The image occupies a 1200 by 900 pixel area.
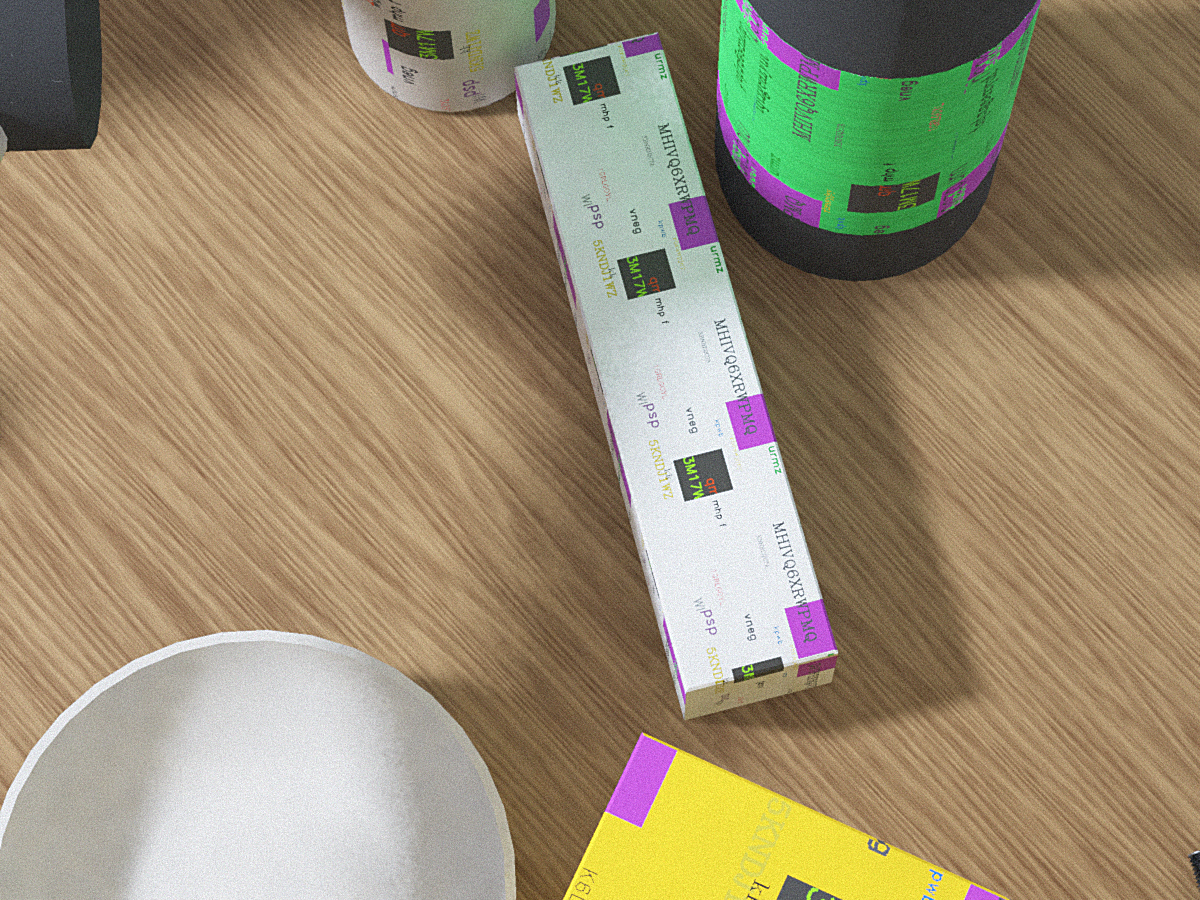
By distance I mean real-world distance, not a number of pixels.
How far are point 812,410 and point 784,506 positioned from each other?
0.189 ft

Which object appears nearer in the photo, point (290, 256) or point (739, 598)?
point (739, 598)

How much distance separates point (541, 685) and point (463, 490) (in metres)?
0.07

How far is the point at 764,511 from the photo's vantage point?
0.96 meters

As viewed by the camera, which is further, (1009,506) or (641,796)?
(1009,506)

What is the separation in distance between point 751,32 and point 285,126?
20.2cm

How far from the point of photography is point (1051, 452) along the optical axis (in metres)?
1.01

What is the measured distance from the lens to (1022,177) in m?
1.03

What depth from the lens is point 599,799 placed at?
3.209ft

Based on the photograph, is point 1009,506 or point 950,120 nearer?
point 950,120

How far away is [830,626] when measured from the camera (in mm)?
954

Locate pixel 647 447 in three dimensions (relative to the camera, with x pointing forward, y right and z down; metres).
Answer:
(0.970, 0.014, -0.001)

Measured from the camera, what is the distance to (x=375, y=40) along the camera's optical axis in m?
1.00

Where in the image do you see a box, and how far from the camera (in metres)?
(674, 378), 0.976 metres

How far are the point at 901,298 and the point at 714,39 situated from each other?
10.4 cm

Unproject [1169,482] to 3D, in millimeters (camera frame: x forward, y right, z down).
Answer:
(1005, 173, 10)

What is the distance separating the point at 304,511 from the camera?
100.5cm

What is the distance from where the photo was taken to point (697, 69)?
3.435 ft
